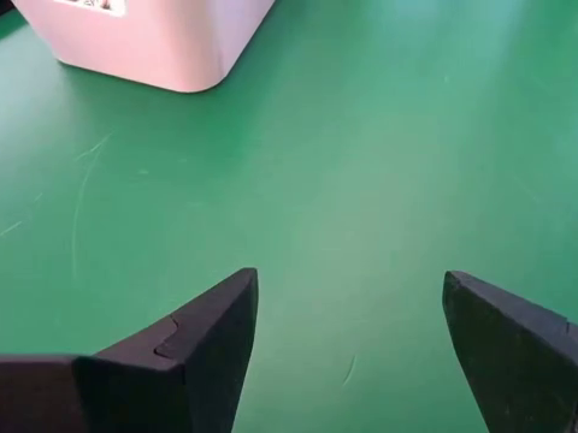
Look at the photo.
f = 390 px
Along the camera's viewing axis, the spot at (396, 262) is 19 centimeters out.
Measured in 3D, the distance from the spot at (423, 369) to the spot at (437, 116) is 15 centimeters.
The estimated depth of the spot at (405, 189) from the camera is 21 centimeters.
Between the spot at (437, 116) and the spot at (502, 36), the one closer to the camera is the spot at (437, 116).
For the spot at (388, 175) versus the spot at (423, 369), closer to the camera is the spot at (423, 369).
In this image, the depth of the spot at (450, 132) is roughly 23 centimeters.
